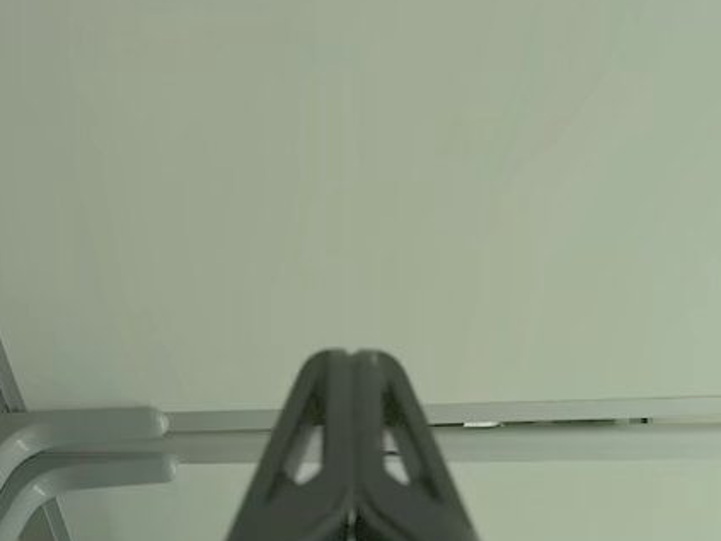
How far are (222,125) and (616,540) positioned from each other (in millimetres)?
666

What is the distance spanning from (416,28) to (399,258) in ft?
0.71

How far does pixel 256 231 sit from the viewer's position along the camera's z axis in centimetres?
79.9

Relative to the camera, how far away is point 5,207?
79.1 cm

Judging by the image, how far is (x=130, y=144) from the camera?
2.482ft

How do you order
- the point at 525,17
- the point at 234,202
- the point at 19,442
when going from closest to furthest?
the point at 525,17, the point at 234,202, the point at 19,442

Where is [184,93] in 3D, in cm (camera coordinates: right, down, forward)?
(-15.2, -15.4, 73.3)

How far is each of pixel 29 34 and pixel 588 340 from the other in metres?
0.60

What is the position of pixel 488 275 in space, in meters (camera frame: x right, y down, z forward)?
(0.124, 0.006, 0.817)

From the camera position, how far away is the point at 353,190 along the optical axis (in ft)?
2.54

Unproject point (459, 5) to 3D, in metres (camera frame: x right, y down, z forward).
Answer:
(0.080, -0.212, 0.692)

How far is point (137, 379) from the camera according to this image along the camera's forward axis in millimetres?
894

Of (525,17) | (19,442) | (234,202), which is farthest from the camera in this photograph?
(19,442)

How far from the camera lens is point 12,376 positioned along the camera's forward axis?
89.4cm

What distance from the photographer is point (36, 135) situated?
75.5 cm

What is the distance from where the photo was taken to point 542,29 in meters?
0.70

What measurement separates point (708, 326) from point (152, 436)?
0.60 m

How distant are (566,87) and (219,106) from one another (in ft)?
0.98

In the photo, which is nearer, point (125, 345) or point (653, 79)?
point (653, 79)

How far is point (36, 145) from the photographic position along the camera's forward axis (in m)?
0.76

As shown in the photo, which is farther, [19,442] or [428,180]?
[19,442]

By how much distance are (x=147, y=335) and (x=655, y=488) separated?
59.3cm
